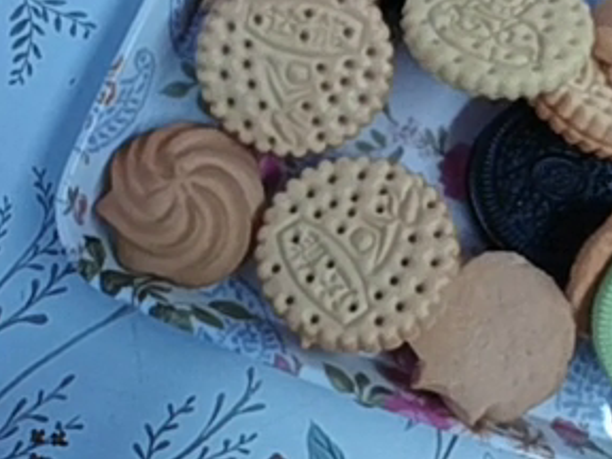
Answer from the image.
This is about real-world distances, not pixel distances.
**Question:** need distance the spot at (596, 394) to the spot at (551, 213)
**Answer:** 5.2 cm

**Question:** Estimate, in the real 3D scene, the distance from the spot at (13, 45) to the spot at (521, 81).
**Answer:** 13.7 cm

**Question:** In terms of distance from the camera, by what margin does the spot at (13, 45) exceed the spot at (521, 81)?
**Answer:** 2.8 cm

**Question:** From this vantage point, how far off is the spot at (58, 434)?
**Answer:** 17.3 cm

